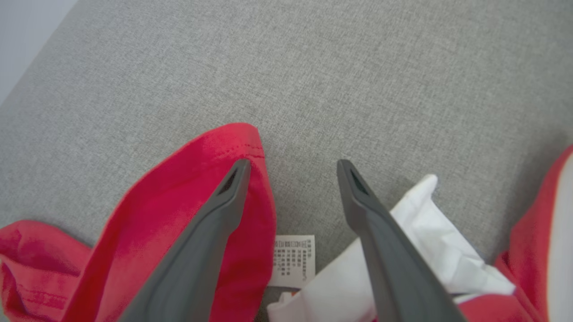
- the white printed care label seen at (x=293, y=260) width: 2.1 cm.
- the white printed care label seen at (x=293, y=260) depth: 11.0 cm.
